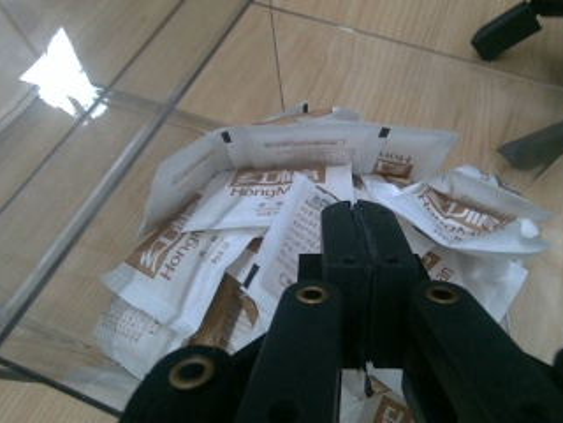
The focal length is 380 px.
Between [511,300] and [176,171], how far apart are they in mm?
134

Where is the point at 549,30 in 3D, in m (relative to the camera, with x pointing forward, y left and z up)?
(0.274, -0.206, 0.139)

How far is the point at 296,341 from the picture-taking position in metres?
0.06

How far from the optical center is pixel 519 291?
0.13 metres

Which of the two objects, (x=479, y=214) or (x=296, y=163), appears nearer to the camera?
(x=479, y=214)

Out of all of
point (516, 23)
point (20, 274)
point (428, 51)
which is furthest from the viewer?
point (516, 23)

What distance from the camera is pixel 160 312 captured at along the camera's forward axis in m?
0.14

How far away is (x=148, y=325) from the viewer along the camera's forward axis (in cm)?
15.0

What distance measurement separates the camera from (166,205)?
16.3cm

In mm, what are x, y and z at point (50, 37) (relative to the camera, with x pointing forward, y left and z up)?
(304, 174, 131)

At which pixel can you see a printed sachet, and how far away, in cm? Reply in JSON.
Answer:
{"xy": [294, 231], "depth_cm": 14.7}

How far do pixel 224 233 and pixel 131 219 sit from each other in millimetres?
100

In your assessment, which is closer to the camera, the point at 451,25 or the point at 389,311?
the point at 389,311

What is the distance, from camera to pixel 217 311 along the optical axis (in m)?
0.15

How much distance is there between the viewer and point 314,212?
5.76 inches

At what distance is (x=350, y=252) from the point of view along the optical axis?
83 millimetres

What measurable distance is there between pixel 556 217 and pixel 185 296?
14.6 cm

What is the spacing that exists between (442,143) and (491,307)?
0.07 meters
